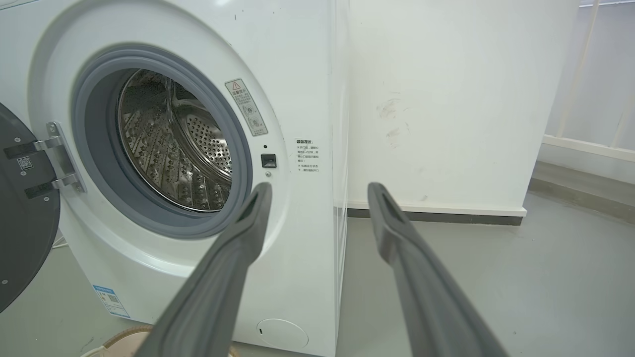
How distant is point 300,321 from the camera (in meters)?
0.485

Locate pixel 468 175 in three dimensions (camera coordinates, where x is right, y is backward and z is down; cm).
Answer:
(56.5, -88.9, 0.0)

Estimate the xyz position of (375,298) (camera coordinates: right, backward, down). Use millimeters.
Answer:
(169, -681, 348)

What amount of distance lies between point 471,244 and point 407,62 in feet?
2.214

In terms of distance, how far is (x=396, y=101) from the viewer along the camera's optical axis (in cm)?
84.2

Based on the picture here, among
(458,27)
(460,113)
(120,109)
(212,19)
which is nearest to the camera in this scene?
(212,19)

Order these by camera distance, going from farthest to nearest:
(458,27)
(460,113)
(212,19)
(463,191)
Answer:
1. (463,191)
2. (460,113)
3. (458,27)
4. (212,19)

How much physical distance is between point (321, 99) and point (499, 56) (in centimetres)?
76.4

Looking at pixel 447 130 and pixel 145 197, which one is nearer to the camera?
pixel 145 197

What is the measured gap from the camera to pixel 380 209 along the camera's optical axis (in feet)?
0.302

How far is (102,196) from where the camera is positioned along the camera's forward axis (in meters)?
0.468

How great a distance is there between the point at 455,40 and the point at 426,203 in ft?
1.874

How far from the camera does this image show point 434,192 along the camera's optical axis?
93.8 centimetres

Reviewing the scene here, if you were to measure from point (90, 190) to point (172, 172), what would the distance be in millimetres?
274

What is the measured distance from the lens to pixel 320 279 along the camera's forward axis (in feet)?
1.395

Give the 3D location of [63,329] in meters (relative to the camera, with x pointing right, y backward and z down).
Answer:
(-0.679, -0.612, 0.418)

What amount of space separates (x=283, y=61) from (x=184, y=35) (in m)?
0.143

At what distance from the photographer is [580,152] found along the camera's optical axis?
1.181m

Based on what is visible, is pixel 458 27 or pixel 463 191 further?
pixel 463 191

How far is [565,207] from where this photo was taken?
1022 millimetres

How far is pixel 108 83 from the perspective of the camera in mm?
401

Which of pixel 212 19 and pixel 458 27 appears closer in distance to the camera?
pixel 212 19

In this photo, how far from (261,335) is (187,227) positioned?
291mm
